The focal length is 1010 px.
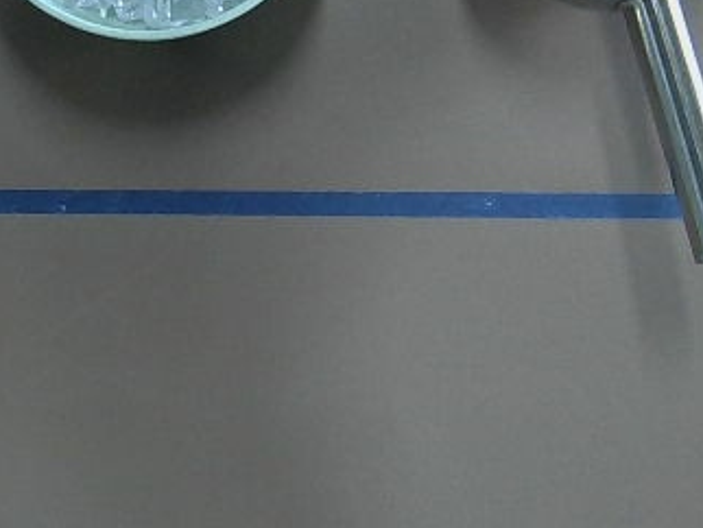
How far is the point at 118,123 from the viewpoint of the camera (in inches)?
15.63

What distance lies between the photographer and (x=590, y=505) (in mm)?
419

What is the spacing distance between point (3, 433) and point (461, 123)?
222 millimetres

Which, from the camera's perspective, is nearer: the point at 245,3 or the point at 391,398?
the point at 245,3

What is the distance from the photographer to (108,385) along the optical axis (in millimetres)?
404

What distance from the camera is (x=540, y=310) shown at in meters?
0.412

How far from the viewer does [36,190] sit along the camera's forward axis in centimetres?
39.7

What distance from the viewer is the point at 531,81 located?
15.97 inches

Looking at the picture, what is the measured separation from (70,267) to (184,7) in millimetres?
117

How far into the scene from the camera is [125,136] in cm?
39.8

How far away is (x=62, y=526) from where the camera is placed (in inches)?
16.04

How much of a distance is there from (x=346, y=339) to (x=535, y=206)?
3.60 inches

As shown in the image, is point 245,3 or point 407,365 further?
point 407,365

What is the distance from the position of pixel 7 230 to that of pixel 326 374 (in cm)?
14.1

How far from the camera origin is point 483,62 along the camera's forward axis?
15.90 inches

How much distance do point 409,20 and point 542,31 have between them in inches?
2.06

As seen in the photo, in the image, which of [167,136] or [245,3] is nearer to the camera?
[245,3]

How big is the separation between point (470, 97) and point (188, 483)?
190mm

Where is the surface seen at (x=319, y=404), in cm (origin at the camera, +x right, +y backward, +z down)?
(-1.3, -41.0, 5.5)

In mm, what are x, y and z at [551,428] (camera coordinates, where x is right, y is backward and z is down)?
(77, -416, 63)

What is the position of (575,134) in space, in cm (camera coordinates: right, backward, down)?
(8.7, -40.8, -5.2)
